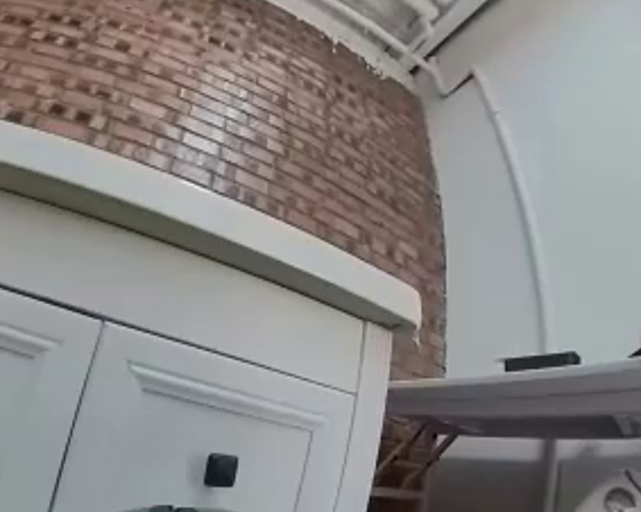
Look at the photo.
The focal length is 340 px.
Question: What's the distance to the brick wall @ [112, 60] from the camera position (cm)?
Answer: 91.2 centimeters

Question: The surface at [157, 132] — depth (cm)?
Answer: 90.1 centimeters

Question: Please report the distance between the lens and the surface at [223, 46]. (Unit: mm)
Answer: 1232 millimeters

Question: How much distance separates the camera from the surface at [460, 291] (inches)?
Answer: 56.5 inches

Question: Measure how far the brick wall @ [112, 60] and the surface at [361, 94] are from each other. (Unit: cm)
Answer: 108.0 centimeters

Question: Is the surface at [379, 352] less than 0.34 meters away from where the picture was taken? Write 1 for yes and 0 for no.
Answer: 0

